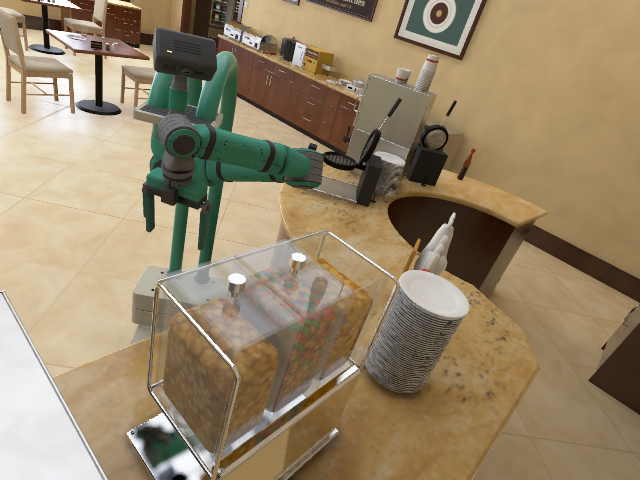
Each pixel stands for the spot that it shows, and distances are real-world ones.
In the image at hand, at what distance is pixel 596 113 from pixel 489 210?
94.42 inches

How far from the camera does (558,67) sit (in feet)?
14.412

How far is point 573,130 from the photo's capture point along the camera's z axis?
14.521 feet

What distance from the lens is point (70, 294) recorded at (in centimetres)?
235.2

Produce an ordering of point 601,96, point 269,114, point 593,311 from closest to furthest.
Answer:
point 593,311 → point 601,96 → point 269,114

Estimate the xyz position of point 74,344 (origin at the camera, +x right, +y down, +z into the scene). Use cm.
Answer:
(-126.2, 53.7, 207.9)

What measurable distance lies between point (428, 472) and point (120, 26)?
30.541ft

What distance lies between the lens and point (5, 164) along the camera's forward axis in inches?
131.19

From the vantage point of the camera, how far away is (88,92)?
5323mm

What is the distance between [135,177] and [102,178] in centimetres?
27.5

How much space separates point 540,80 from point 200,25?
7644mm

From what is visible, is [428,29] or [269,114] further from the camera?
[269,114]

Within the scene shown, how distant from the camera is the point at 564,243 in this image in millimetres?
4705

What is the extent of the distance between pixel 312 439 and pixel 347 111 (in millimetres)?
5199

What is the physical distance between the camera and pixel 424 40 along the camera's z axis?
17.314ft

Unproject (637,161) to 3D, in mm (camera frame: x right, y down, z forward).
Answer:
(3235, -800, 4121)

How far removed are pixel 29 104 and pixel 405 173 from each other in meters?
4.287

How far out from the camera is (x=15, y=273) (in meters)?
2.375

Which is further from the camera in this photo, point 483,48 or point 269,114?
point 269,114

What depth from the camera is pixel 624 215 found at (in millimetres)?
4288

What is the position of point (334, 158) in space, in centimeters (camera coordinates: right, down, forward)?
(8.5, -48.0, 238.0)

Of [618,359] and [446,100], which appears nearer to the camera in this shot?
[618,359]

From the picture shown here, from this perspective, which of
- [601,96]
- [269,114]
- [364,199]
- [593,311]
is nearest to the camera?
[364,199]
